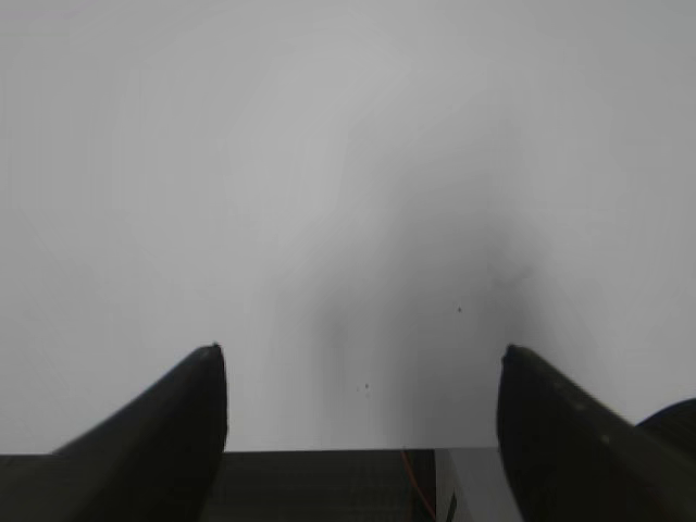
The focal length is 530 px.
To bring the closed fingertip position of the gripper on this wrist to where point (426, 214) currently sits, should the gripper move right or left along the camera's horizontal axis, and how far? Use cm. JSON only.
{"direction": "right", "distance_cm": 3.2}

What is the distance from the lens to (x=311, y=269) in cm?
25.2

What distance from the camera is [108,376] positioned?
10.60 inches

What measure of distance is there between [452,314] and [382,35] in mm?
130

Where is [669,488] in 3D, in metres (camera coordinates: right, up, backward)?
(0.040, -0.031, -0.068)

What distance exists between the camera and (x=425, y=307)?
0.250 meters

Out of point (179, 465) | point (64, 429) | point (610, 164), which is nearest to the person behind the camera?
point (179, 465)

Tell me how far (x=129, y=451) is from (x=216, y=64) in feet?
0.671

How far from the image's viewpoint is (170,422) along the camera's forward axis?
8.9 cm

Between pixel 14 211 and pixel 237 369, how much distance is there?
0.132 meters

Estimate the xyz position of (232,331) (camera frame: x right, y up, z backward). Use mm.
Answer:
(-58, -41, -260)

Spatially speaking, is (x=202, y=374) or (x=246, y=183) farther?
(x=246, y=183)

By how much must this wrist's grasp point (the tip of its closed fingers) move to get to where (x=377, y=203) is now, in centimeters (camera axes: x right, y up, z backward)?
(1.0, 5.2, -12.6)

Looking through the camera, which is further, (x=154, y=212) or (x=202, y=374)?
(x=154, y=212)

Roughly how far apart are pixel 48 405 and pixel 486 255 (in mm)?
231

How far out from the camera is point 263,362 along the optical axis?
0.261 m

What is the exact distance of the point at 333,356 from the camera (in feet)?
0.843

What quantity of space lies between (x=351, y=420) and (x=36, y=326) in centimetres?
16.4

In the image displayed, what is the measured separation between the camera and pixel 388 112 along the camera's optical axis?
0.241 metres

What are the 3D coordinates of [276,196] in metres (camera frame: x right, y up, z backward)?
(-0.035, 0.023, -0.249)

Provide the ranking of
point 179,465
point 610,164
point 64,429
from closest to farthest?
1. point 179,465
2. point 610,164
3. point 64,429

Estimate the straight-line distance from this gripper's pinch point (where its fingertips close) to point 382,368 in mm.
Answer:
139

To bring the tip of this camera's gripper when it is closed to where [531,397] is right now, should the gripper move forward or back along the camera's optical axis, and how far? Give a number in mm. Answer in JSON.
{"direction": "back", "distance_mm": 21}

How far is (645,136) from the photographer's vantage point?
9.18 inches

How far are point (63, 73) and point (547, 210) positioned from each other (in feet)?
0.760

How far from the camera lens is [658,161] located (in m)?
0.234
